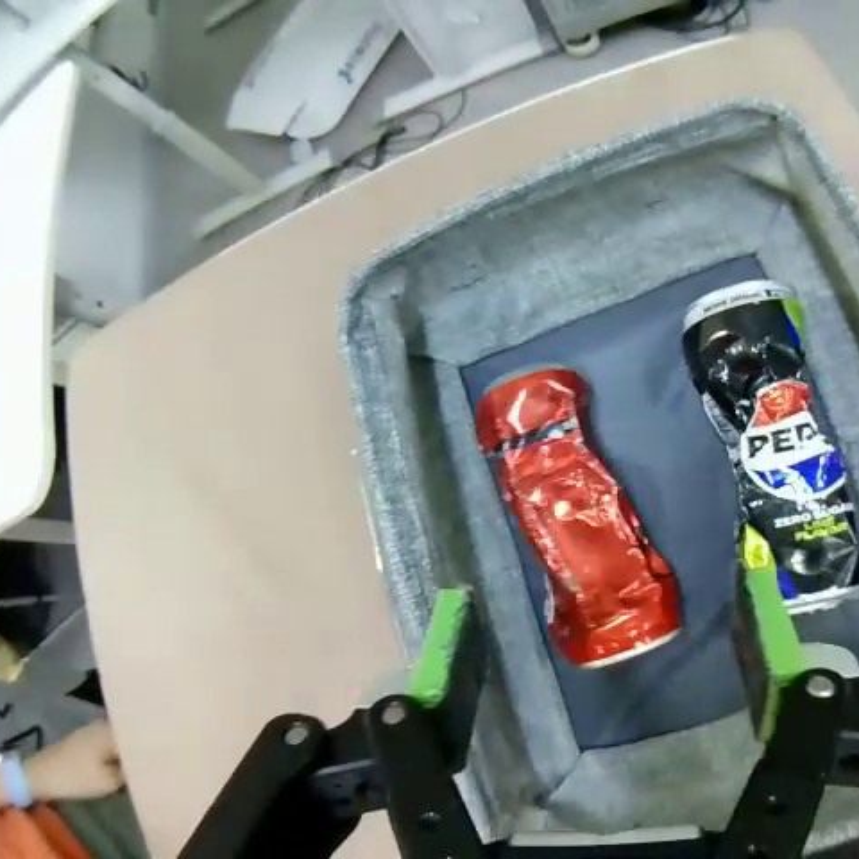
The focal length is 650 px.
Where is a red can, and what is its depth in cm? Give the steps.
Location: (580, 535)
Edge pixels: (521, 536), (627, 497)
Apparent size = sqrt((627 - 521)**2 + (536 - 497)**2) = 113 px
True size ~ 4.8 cm
Distance = focal length * true size / apparent size = 650 * 4.8 / 113 = 27.6 cm
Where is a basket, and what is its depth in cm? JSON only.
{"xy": [380, 535], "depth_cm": 25.2}
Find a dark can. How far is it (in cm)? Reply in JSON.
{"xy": [784, 475], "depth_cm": 23.4}
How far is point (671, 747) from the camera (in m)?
0.27
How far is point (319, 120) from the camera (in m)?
1.48
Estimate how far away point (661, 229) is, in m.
0.29
